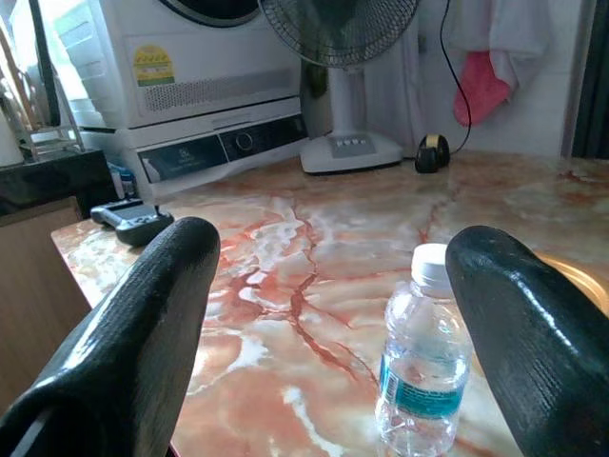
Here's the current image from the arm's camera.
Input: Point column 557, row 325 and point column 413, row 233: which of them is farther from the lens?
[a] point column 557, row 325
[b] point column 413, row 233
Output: b
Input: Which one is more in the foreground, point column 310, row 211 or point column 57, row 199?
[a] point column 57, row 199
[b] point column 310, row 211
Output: b
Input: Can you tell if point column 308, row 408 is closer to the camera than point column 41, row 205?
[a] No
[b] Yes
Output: b
